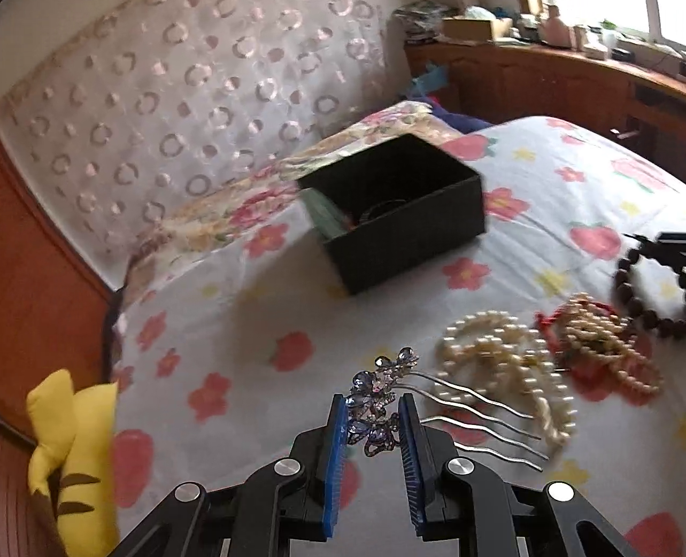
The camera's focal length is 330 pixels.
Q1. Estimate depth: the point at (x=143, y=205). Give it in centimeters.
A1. 176.2 cm

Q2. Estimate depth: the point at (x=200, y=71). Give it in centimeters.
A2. 148.7 cm

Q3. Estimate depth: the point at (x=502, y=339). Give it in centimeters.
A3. 17.9 cm

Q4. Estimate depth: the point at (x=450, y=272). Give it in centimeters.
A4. 24.3 cm

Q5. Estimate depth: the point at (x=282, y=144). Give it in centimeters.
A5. 196.1 cm

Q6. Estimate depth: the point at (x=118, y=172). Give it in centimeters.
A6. 157.8 cm

